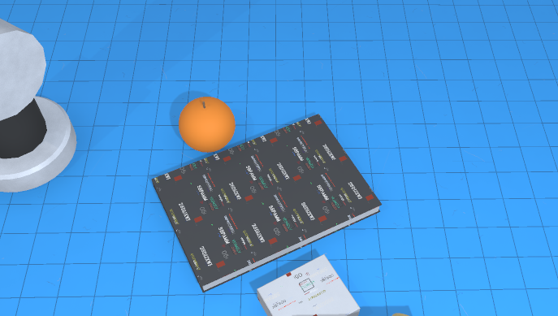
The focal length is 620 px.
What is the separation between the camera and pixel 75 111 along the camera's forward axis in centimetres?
84.0

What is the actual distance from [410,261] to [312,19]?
423 millimetres

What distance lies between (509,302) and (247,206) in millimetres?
316

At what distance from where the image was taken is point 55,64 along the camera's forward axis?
891 millimetres

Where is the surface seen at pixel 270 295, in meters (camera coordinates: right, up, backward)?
(-0.009, -0.145, -0.653)

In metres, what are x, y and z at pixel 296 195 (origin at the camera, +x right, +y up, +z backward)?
(0.020, -0.045, -0.739)

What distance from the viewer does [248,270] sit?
698 millimetres

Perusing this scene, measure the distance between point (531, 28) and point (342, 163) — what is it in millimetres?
407

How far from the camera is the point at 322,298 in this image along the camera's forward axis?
2.132ft

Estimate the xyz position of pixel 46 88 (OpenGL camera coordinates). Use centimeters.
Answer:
(-31.8, 9.5, -86.4)

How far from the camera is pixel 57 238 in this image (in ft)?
2.385

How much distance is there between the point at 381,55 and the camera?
2.954 feet

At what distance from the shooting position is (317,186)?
74.7cm

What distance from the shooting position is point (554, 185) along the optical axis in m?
0.765

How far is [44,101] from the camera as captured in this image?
31.65 inches

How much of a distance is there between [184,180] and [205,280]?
0.135 m

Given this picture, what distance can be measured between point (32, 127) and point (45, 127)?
0.033 m

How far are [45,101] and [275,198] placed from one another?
32.5 centimetres
